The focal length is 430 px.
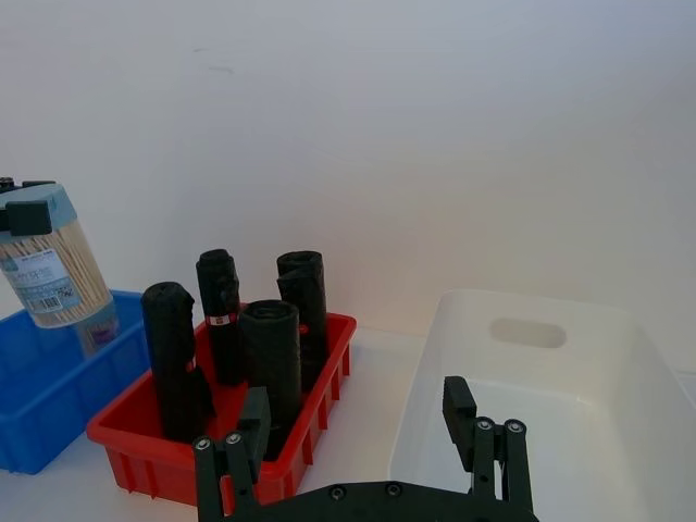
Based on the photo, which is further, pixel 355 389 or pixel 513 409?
pixel 355 389

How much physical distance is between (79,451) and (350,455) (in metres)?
0.26

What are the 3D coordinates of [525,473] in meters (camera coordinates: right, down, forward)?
(0.053, 0.063, 0.126)

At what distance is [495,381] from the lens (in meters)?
0.49

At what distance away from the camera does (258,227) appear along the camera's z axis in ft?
2.01

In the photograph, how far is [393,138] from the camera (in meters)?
0.52

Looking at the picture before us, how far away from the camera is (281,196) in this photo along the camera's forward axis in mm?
585

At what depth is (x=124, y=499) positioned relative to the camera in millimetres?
366

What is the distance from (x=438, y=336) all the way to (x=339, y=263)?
19.7 cm

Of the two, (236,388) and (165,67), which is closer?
(236,388)

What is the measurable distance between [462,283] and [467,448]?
1.432ft

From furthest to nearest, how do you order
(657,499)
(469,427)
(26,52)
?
(26,52), (657,499), (469,427)

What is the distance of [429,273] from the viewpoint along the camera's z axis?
566mm

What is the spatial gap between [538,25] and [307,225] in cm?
35.2

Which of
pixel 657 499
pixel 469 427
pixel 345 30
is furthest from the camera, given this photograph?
pixel 345 30

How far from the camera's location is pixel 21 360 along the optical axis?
0.53m

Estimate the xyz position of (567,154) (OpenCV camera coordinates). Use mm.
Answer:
(242, -117, 467)

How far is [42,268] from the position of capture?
251mm

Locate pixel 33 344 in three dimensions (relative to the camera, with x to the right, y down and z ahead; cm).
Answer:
(-39.9, 10.5, 54.0)

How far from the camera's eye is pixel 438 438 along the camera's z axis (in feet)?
1.37

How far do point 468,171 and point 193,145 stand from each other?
1.223 feet

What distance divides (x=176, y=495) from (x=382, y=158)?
0.41 metres
